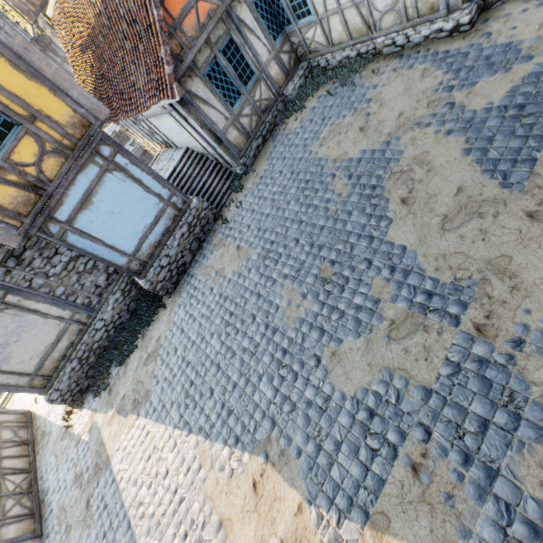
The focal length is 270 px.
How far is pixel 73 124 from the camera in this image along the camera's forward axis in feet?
21.2

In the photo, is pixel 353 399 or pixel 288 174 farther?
pixel 288 174

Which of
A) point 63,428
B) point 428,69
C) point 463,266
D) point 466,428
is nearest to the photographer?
point 466,428

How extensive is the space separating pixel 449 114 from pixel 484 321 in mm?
4573

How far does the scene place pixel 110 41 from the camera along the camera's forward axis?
25.7 ft

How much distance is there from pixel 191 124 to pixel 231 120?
1304 millimetres

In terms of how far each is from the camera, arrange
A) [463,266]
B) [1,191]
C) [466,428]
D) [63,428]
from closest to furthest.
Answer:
[466,428] → [463,266] → [1,191] → [63,428]

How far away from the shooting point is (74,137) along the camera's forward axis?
6.53 metres

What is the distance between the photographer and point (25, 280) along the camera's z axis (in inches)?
310

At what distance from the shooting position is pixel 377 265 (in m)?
5.38

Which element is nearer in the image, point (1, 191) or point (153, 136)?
point (1, 191)

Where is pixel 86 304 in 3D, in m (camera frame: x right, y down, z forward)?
(-6.20, 1.10, 9.12)

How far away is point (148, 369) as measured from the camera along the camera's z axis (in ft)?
26.9

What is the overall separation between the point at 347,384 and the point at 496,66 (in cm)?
720

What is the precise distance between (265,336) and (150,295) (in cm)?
565

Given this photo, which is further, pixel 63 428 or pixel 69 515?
pixel 63 428

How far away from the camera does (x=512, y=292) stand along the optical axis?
4.00 m

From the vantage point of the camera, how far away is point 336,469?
4.34 meters

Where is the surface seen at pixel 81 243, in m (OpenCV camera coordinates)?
(-5.03, -0.75, 7.20)

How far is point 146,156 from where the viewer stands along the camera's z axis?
779 inches

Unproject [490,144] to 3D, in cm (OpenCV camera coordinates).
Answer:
(411, -237, 508)

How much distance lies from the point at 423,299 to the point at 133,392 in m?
8.20

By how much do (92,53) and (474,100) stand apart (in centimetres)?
1168
